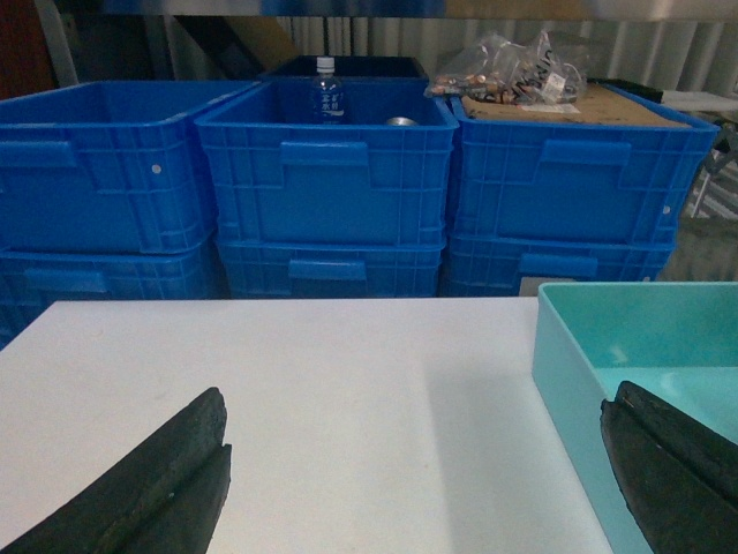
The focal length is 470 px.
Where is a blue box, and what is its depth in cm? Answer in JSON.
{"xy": [536, 181], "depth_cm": 60.8}
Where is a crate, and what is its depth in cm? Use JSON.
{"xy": [362, 181], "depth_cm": 57.7}
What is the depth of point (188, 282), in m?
0.60
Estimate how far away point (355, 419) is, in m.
0.43
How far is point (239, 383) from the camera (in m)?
0.47
